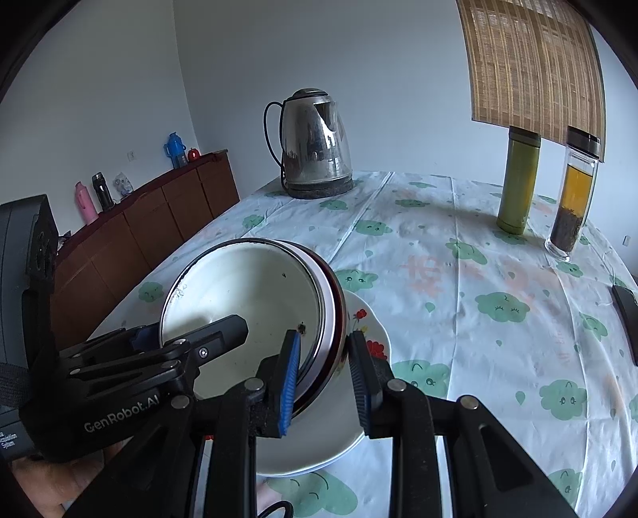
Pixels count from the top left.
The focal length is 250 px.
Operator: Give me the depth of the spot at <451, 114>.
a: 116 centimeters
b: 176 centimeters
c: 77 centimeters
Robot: a
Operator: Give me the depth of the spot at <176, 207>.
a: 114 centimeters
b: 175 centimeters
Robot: b
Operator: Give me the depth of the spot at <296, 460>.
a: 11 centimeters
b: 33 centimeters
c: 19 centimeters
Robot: a
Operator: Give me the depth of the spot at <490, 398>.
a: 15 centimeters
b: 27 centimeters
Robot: a
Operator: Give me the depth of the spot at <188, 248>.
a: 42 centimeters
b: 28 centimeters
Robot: a
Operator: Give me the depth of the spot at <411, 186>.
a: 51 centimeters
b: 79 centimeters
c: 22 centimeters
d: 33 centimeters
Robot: a
